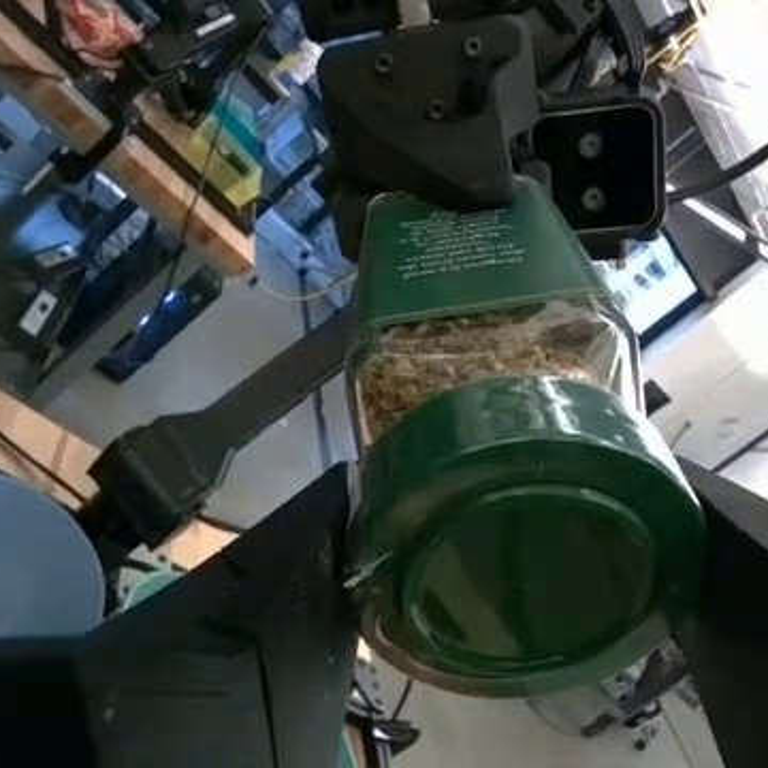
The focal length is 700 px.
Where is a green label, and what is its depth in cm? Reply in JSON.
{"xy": [453, 263], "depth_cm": 12.1}
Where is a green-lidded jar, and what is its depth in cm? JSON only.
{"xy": [530, 519], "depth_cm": 8.2}
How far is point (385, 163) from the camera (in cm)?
15.9
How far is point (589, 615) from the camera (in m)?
0.089
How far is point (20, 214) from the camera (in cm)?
231.8
